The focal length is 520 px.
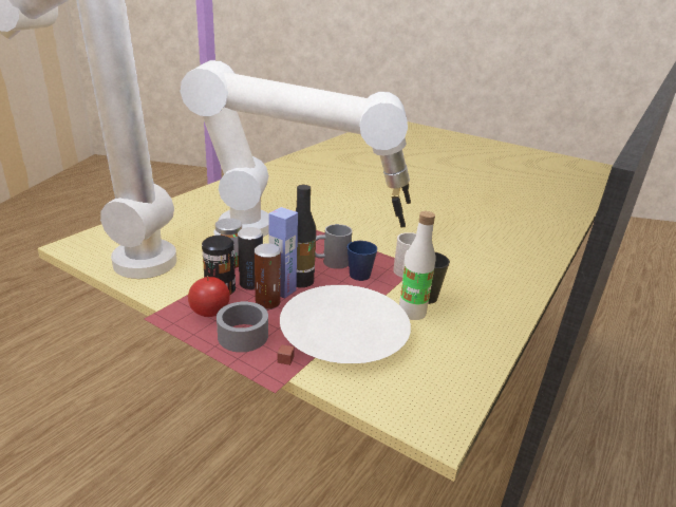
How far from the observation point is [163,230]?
1.378 m

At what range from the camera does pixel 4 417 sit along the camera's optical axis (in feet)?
5.999

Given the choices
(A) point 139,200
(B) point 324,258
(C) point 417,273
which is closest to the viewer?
(C) point 417,273

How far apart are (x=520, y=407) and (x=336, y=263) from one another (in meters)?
1.203

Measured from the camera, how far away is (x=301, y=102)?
1.185 meters

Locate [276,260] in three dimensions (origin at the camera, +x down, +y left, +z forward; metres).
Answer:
(0.014, 0.123, 1.036)

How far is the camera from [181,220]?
1.440m

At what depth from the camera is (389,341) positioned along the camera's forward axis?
1002 mm

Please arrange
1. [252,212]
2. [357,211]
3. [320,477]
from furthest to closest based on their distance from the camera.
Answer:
[320,477], [357,211], [252,212]

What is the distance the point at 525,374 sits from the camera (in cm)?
219.5

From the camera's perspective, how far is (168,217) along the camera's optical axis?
1.187 metres

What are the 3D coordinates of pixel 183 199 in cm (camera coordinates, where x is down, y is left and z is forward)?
(-16.4, 46.8, 156.8)

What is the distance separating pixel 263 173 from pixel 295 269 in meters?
0.340

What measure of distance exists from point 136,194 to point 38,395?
1.259m

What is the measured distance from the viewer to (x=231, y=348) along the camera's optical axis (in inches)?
37.89

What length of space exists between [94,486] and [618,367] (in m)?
2.107

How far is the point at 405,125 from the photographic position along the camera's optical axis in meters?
1.159

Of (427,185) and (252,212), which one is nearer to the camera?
(252,212)

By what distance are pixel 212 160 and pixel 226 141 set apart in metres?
1.379

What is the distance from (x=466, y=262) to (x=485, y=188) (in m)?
0.568

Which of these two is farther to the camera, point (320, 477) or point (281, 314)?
point (320, 477)

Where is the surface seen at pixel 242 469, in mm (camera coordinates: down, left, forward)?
(708, 313, 1700)

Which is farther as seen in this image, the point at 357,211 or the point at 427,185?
the point at 427,185
